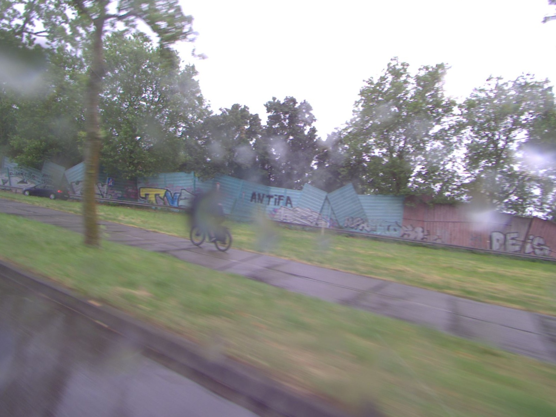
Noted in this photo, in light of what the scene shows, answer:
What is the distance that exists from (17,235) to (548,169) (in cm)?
4676

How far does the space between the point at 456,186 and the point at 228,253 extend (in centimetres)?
3476

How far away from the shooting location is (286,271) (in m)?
9.14

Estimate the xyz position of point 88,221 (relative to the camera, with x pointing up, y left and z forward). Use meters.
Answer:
(-0.27, 4.05, 7.62)

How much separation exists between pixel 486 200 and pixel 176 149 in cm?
3387

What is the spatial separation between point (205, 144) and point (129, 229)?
25614 mm

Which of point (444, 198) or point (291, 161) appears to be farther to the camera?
point (291, 161)

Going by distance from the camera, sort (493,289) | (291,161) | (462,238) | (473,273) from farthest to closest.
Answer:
(291,161) → (462,238) → (473,273) → (493,289)

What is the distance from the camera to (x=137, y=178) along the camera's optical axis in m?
37.5

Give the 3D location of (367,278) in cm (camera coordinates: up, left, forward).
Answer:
(-185, -246, 918)

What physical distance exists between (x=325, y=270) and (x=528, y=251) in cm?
3349

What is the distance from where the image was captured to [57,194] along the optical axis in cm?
3483

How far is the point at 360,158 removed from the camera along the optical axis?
118 ft

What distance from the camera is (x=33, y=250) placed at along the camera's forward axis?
21.9ft

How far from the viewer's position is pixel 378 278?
366 inches

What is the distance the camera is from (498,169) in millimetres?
34588

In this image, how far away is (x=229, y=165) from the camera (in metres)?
41.0

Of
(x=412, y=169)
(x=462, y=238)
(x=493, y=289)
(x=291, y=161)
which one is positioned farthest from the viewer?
(x=291, y=161)

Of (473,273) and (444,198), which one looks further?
(444,198)

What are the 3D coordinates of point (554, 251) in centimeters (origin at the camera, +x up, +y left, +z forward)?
(-411, -2789, 3282)

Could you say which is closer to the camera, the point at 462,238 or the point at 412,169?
the point at 462,238

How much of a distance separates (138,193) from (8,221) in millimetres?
28242

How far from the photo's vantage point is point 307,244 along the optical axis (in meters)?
18.7
